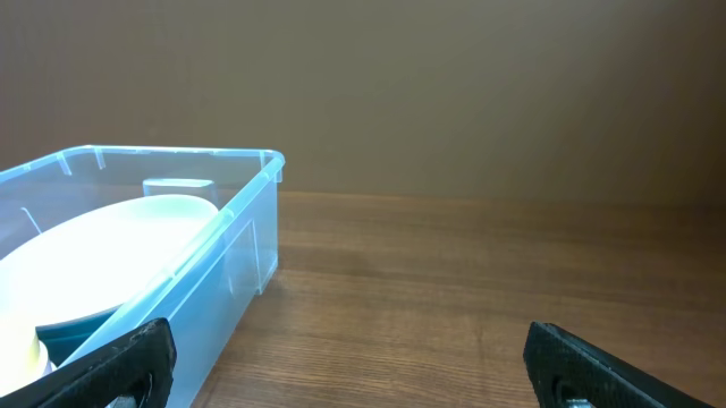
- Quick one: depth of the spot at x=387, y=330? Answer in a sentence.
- The spot at x=387, y=330 is at a depth of 0.349 meters.
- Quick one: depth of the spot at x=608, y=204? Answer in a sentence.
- The spot at x=608, y=204 is at a depth of 0.585 meters.
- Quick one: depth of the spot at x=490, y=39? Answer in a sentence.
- The spot at x=490, y=39 is at a depth of 0.507 meters.
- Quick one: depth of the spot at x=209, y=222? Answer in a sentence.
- The spot at x=209, y=222 is at a depth of 0.268 meters.
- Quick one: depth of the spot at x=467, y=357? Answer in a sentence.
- The spot at x=467, y=357 is at a depth of 0.319 meters.
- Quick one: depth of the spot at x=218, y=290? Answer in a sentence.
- The spot at x=218, y=290 is at a depth of 0.287 meters.
